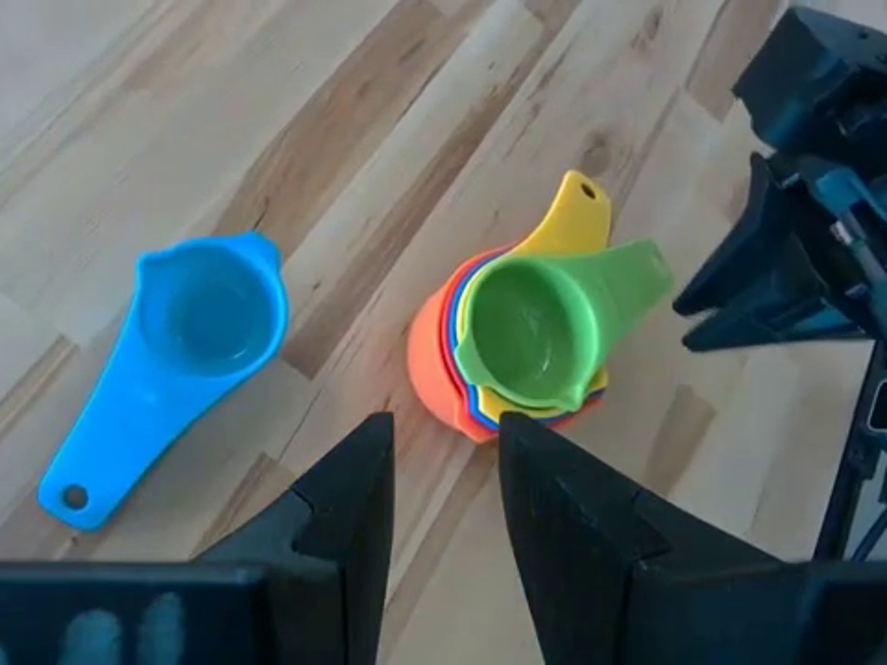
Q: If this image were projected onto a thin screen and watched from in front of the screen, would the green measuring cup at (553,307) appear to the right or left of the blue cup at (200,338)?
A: right
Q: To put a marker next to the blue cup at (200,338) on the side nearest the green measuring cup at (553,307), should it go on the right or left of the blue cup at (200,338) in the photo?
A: right
